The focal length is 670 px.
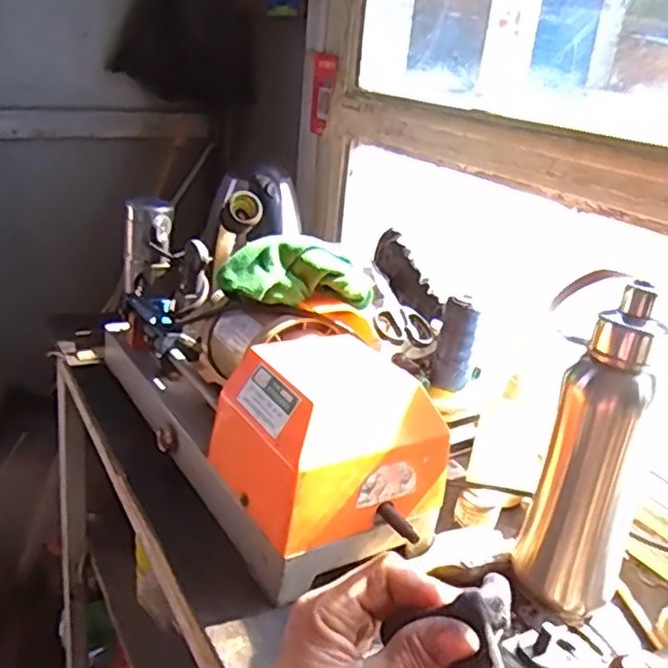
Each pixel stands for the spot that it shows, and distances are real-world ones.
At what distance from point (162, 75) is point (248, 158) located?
0.705 ft

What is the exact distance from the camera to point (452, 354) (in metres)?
0.693

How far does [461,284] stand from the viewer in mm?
758

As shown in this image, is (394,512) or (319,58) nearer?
(394,512)

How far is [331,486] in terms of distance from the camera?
1.605 ft

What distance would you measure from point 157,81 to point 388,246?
1.915 ft

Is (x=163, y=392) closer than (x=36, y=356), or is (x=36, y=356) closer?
(x=163, y=392)

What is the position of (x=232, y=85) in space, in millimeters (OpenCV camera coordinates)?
(-180, -442, 1192)

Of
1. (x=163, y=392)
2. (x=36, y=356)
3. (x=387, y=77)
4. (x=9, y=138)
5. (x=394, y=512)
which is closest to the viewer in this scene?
(x=394, y=512)

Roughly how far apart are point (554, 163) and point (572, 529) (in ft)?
1.075

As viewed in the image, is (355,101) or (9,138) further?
(9,138)

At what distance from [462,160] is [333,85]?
253 mm

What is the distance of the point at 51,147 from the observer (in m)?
1.105

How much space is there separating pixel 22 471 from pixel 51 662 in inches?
12.86

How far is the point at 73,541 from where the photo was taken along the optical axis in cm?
98.4

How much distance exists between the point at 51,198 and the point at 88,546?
58.3 cm

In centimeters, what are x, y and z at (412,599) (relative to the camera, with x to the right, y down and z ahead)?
(3.8, 12.8, 32.3)

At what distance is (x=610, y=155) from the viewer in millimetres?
567

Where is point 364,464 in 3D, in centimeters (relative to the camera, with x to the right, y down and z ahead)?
(2.2, 9.8, 50.0)

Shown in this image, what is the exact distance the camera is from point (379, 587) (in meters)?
0.324

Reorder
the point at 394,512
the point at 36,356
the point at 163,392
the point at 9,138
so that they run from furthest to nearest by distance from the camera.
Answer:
the point at 36,356
the point at 9,138
the point at 163,392
the point at 394,512

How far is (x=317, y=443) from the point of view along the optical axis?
18.77 inches

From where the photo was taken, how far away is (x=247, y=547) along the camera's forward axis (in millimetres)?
530
